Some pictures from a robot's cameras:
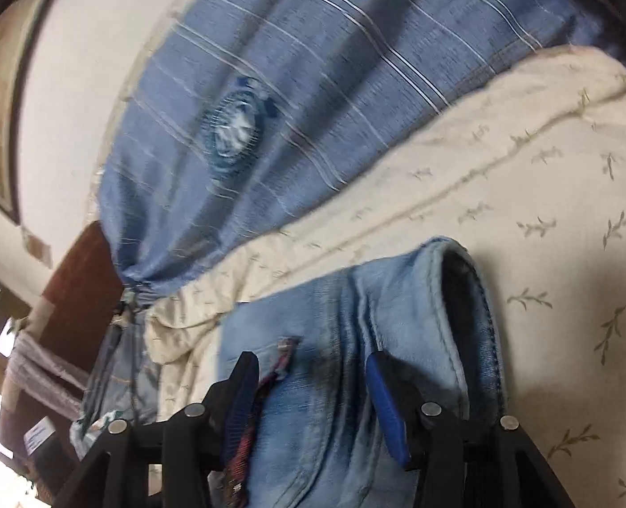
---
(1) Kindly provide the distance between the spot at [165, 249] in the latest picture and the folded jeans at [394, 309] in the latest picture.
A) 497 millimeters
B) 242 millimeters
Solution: A
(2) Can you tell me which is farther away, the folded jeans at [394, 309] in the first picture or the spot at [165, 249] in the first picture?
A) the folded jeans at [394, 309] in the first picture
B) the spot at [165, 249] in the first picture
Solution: B
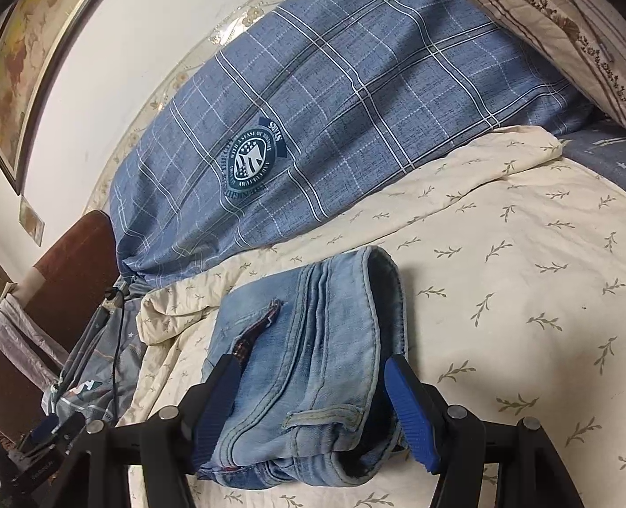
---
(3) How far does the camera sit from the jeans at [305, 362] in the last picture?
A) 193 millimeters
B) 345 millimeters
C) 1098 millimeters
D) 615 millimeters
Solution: A
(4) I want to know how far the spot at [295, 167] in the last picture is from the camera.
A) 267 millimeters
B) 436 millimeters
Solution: B
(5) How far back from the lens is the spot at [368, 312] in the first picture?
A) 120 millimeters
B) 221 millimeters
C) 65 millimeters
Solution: A
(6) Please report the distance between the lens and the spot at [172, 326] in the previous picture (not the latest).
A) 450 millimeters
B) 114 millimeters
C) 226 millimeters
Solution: A
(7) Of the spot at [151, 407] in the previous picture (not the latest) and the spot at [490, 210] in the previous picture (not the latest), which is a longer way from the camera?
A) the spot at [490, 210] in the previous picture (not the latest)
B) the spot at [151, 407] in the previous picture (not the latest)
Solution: B
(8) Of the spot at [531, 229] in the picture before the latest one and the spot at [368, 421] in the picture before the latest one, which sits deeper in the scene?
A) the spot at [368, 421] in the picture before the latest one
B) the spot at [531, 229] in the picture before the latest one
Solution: B
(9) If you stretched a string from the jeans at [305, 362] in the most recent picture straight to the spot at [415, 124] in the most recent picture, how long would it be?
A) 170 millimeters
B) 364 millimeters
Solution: B
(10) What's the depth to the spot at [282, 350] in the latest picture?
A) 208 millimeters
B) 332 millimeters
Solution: A
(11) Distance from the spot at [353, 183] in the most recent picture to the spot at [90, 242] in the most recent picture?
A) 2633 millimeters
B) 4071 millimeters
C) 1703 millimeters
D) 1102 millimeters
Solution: D
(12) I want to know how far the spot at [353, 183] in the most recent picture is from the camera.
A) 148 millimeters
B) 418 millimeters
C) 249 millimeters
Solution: B
